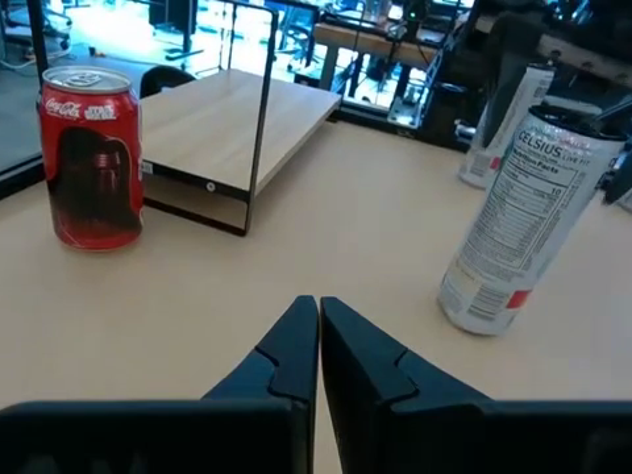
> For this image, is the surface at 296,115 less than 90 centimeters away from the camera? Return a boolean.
true
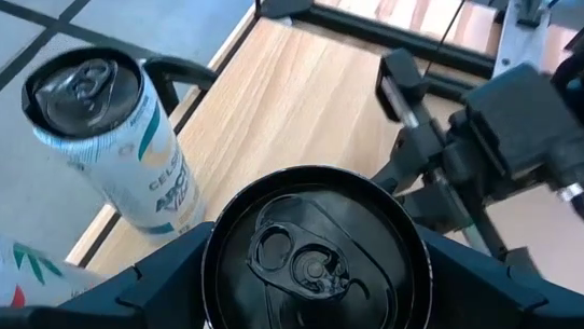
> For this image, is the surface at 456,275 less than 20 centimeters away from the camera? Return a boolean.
true
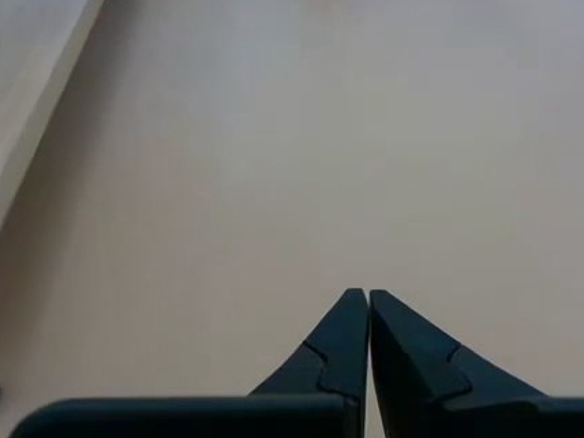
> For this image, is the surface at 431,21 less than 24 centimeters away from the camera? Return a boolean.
false
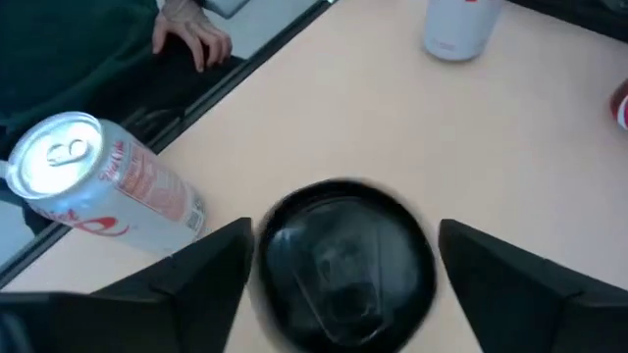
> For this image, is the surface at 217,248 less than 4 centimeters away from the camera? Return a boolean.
false
